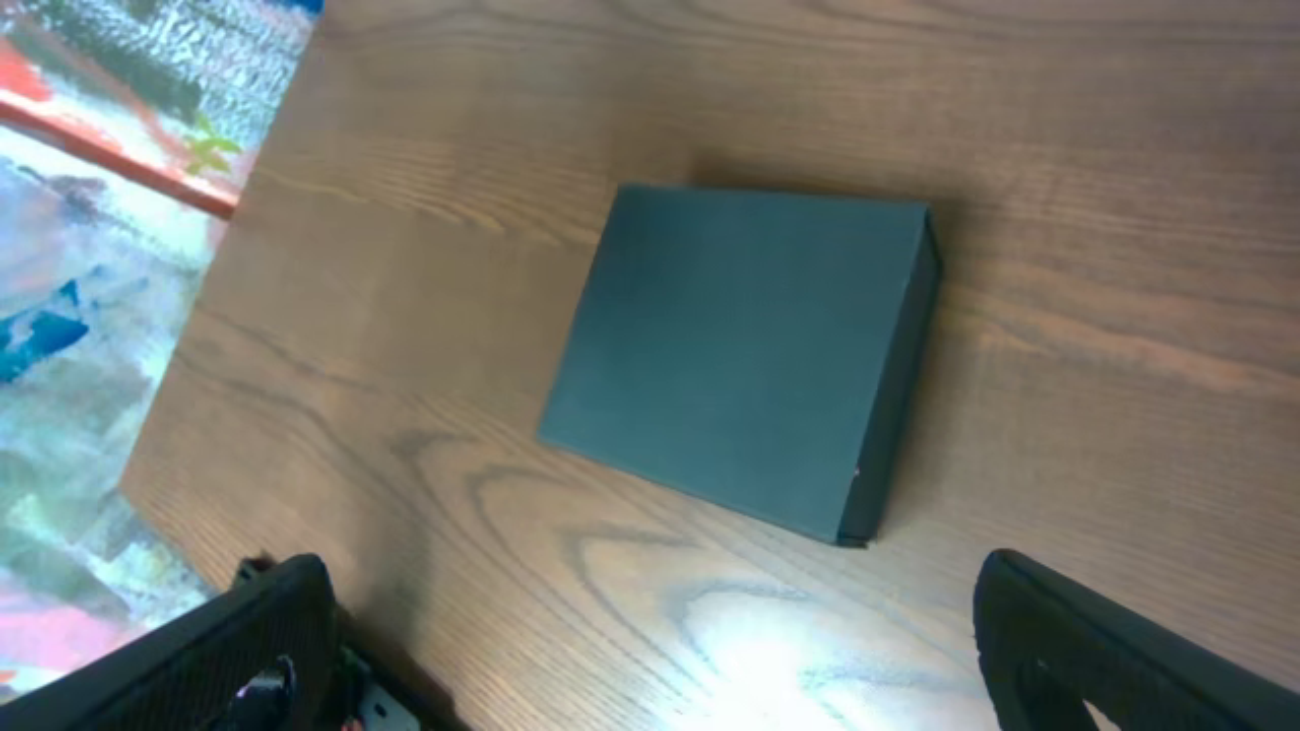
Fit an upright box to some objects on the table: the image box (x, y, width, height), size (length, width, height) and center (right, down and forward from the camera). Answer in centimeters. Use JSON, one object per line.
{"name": "dark green box", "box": [538, 185, 402, 359], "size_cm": [20.1, 17.9, 8.6], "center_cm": [5.9, -0.7, 41.6]}

